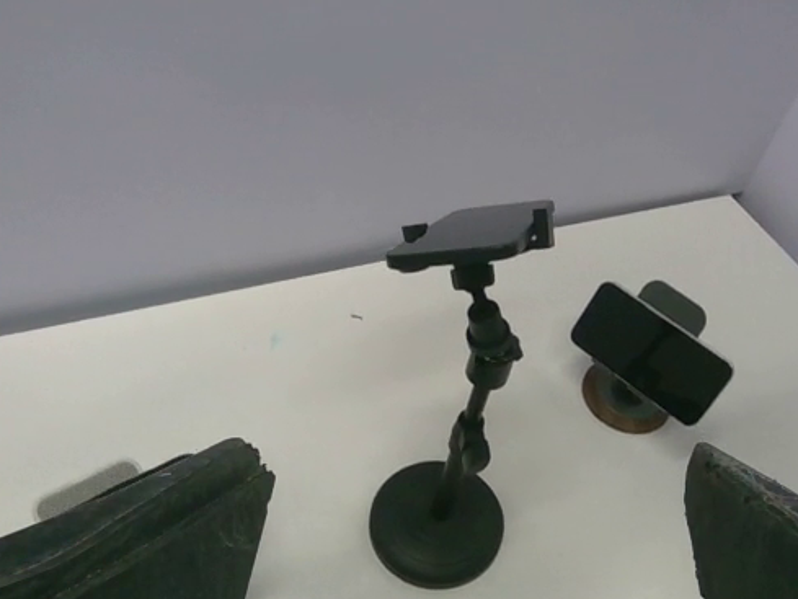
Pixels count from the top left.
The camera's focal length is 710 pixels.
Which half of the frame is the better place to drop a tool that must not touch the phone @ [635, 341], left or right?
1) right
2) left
2) left
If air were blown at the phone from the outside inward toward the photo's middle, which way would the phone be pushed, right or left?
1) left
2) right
1) left
